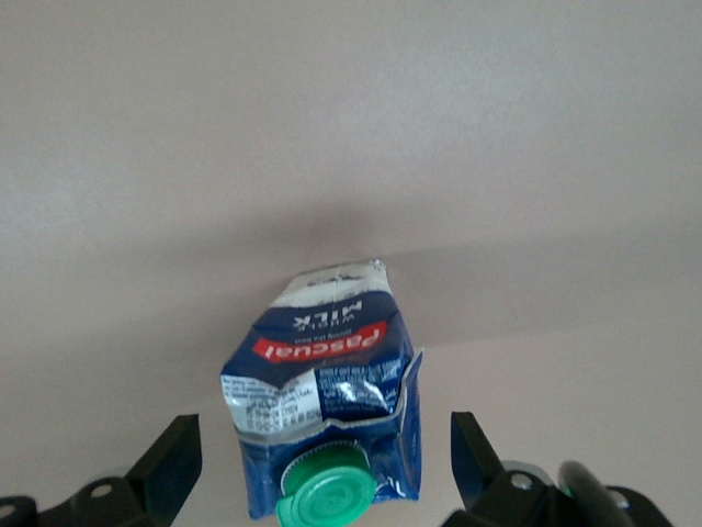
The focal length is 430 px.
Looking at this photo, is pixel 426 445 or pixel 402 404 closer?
pixel 402 404

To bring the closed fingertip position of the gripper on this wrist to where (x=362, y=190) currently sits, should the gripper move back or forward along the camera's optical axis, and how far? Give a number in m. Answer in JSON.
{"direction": "forward", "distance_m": 0.154}

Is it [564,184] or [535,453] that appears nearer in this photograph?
[564,184]

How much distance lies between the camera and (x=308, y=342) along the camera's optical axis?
17.9cm

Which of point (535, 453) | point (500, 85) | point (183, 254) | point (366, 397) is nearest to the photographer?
point (366, 397)

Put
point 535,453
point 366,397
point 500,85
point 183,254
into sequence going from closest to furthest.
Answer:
point 366,397 → point 500,85 → point 183,254 → point 535,453

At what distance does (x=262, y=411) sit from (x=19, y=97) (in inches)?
12.76

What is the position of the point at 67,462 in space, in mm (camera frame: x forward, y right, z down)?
(386, -263, 181)

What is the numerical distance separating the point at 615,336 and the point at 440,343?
140 mm

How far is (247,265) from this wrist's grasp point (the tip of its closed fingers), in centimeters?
19.6

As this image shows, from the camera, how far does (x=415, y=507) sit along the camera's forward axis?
38.3 centimetres

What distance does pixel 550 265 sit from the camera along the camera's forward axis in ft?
1.068

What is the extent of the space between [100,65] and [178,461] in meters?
0.299

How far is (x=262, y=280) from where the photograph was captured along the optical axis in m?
0.338

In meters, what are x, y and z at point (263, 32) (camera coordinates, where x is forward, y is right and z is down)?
(0.295, -0.063, -0.163)

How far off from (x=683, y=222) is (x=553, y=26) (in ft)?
0.568

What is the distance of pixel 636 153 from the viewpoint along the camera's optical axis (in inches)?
11.96

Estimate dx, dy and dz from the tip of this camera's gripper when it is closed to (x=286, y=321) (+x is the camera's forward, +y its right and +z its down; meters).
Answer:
(0.045, -0.022, -0.032)

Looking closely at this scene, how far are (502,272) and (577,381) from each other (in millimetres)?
115

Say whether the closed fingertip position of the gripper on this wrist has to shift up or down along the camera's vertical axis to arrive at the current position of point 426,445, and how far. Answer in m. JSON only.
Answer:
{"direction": "down", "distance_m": 0.096}

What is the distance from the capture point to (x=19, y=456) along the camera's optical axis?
1.264 feet

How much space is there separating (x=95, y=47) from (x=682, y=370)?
51.5 cm

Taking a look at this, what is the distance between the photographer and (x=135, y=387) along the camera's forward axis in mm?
365

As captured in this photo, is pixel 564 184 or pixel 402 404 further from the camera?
pixel 564 184

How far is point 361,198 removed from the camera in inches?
12.57

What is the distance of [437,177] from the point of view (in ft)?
1.029

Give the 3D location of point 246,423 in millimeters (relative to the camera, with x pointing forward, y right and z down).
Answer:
(148, -38, 55)
